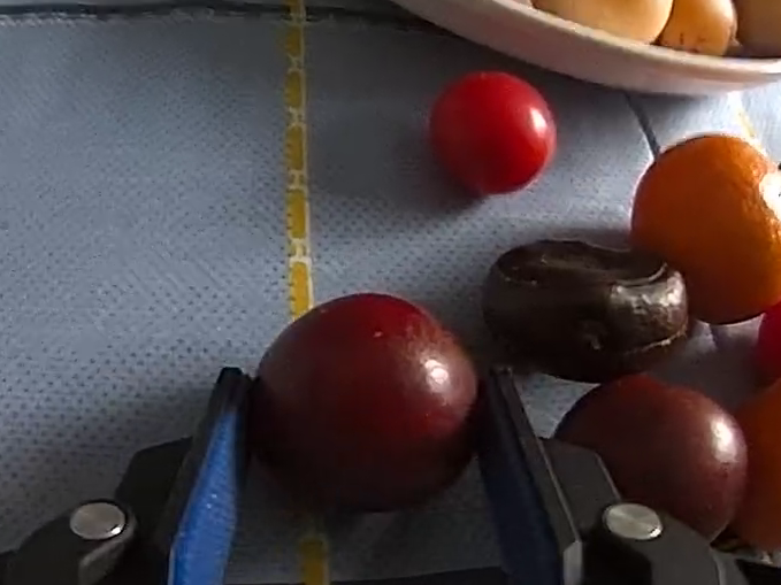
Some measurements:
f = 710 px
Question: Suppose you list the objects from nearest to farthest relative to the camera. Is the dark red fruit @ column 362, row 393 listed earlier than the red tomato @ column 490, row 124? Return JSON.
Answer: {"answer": "yes"}

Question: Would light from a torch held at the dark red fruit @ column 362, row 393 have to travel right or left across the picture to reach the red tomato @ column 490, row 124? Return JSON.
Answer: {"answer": "right"}

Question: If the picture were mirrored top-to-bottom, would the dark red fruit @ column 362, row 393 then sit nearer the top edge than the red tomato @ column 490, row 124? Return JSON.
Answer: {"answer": "yes"}

